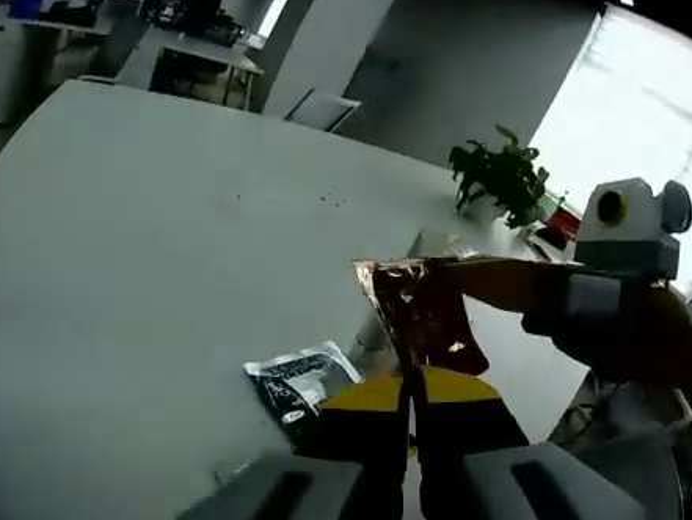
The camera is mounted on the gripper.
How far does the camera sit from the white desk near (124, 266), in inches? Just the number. 13.0
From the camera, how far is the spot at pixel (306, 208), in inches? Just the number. 25.6
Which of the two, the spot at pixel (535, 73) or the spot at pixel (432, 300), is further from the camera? spot at pixel (535, 73)
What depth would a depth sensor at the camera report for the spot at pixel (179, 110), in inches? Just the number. 31.0
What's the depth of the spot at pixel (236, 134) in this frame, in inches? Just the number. 32.3
